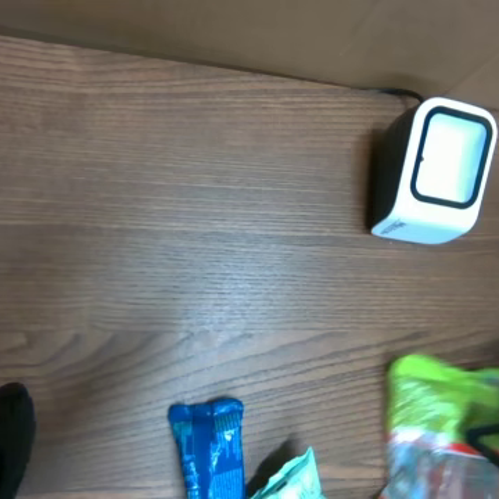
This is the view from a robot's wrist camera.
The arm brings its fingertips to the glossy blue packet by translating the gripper 5.0cm left, 21.7cm down and 19.7cm forward.
